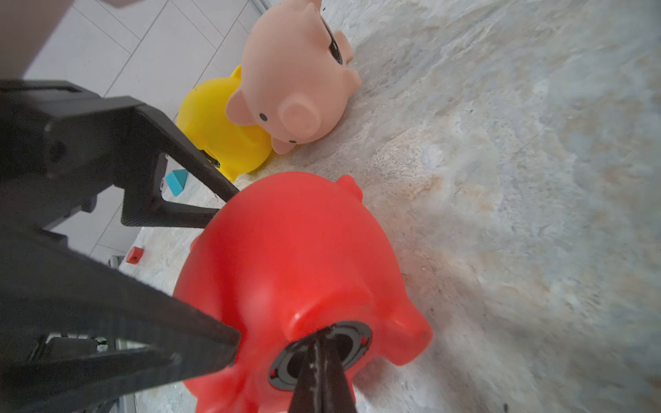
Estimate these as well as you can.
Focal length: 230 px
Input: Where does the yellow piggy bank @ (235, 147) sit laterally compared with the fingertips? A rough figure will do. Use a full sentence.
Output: I need to move sideways to line up with the yellow piggy bank @ (235, 147), and the move is 10 centimeters to the left.
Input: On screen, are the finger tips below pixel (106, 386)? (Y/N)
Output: N.
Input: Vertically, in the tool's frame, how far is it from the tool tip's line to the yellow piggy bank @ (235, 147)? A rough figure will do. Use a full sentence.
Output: In the end effector frame, the vertical misalignment between the approach axis and the yellow piggy bank @ (235, 147) is 4 centimeters up.
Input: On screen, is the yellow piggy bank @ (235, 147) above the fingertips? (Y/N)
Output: Y.
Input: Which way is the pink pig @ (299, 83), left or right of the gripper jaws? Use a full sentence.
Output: With the gripper as reference, the pink pig @ (299, 83) sits to the left.
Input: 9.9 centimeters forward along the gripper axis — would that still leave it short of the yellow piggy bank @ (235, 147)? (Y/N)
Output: Y.
